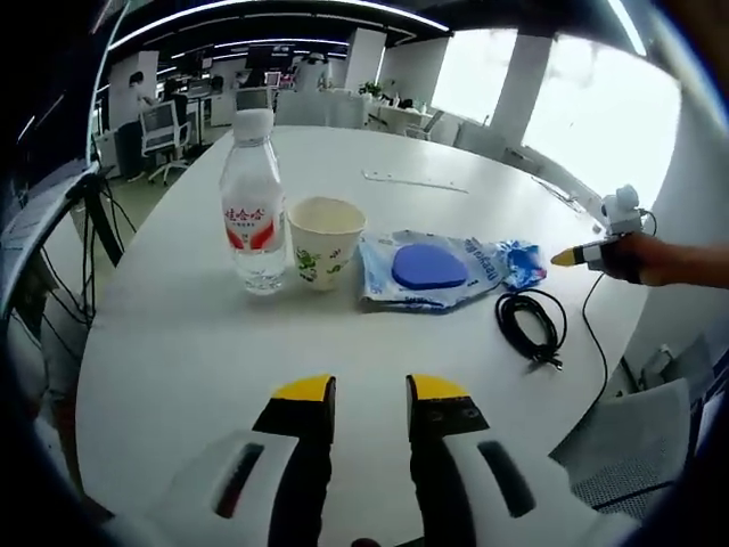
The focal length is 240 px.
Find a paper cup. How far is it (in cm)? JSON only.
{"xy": [325, 239], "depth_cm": 20.1}
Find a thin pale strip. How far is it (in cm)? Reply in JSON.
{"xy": [412, 182], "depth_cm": 54.4}
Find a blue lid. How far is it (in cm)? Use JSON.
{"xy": [427, 268], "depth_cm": 29.9}
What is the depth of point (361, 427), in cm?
16.0
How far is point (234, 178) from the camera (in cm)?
14.7
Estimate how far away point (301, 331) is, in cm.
21.4
